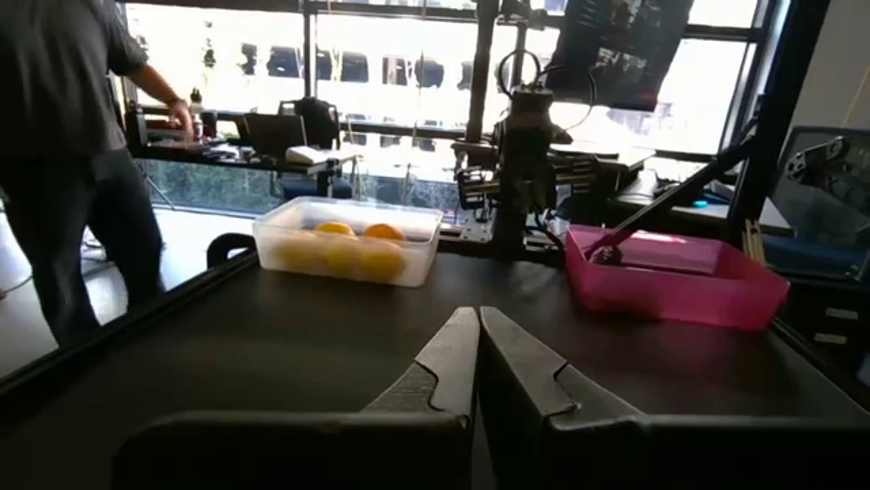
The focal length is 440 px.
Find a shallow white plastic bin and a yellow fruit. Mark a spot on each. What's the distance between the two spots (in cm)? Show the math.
Shallow white plastic bin: pixel (303, 251), depth: about 61.1 cm
Yellow fruit: pixel (382, 260), depth: about 60.2 cm
Gap across the image: about 11.2 cm
Depth gap = 61.1 - 60.2 = 0.9 cm
Distance = sqrt(gap across the image^2 + depth gap^2) = sqrt(11.2^2 + 0.9^2) = 11.2 cm
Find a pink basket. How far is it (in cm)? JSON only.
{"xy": [704, 285], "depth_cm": 54.0}
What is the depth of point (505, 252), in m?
0.754
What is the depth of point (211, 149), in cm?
221.4
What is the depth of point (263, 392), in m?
0.374
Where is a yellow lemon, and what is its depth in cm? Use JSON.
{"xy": [331, 226], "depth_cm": 66.4}
